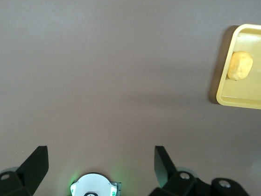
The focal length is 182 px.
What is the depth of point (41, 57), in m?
0.615
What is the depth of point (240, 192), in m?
0.090
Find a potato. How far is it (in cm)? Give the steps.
Location: (241, 66)
Endpoints: (236, 80), (244, 51)
Span in pixels = sqrt((244 - 236)**2 + (80 - 51)**2) = 30 px
Physical span ~ 9.3 cm
Distance from the camera = focal length * physical span / span in pixels = 182 * 9.3 / 30 = 56.4 cm
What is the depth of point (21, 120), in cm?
67.9
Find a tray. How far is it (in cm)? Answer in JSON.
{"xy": [241, 98], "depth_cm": 62.4}
